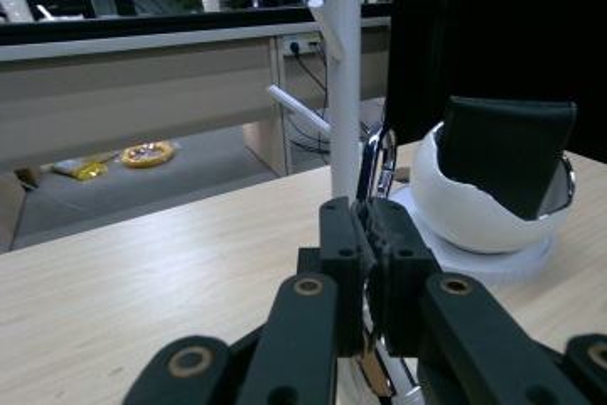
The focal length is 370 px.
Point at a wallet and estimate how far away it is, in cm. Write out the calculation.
Location: (503, 139)
Opposite edges: (444, 122), (559, 164)
Span in the image = √((559 − 444)² + (164 − 122)²) = 122 px
Real span ≈ 9.8 cm
Distance = focal length × real span / span in the image = 370 × 9.8 / 122 = 29.7 cm
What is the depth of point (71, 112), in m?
1.153
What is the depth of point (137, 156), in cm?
182.1
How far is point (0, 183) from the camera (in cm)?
136.8
